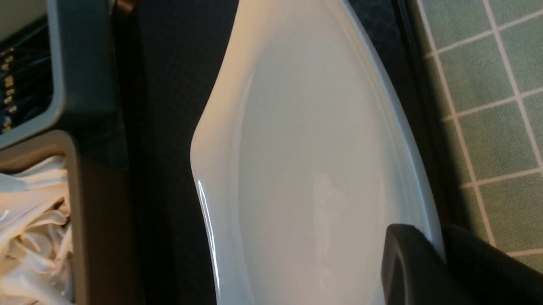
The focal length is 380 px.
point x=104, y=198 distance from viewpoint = 366 millimeters
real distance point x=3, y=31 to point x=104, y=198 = 365 millimeters
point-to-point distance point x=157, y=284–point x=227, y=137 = 223 millimeters
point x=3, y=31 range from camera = 550 millimeters
